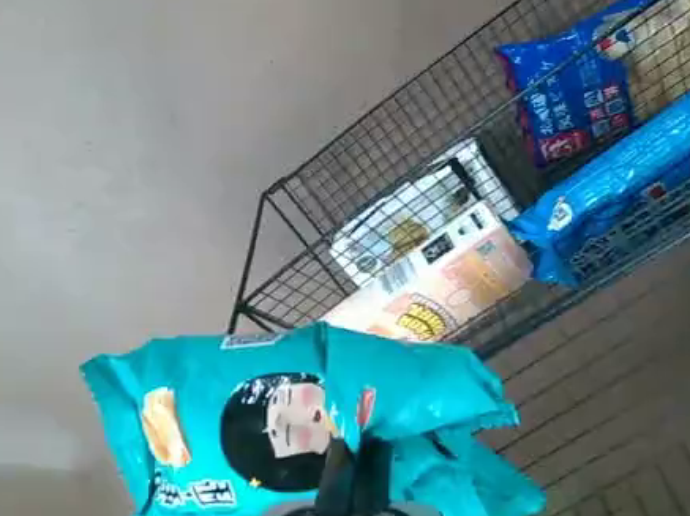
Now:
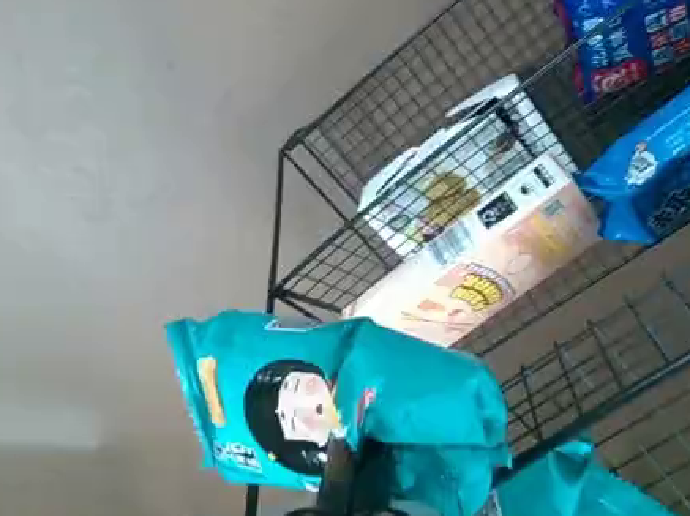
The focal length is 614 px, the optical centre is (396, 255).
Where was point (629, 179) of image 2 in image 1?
[549, 225]
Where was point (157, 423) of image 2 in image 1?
hidden
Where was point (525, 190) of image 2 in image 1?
[462, 231]
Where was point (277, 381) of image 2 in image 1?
moved
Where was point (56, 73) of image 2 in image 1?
[68, 116]
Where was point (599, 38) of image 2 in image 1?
[545, 110]
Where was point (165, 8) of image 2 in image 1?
[170, 66]
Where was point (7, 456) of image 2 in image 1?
out of view
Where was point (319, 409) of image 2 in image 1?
moved
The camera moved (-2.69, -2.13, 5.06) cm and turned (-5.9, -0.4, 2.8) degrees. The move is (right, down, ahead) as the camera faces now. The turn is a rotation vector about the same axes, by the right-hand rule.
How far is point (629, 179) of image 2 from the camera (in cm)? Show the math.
In image 1: (549, 225)
Lens distortion: small
Corrected for the turn = (549, 225) rotated by (5.9, 0.4, -2.8) degrees = (552, 153)
Parallax in x = 552 − 629 = -77 px
Pixels from centre = 552 − 396 = 156 px
Depth = (focal length × move right − pixels from centre × move ahead) / parallax = (614 × (-2.69) − 156 × 5.06) / (-77) = (-1651.66 − 789.36) / (-77) = -2441.02 / (-77) = 31.7 cm
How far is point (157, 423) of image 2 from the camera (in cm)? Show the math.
In image 1: hidden, so can't triangulate
Estimated depth ≈ 65.0 cm
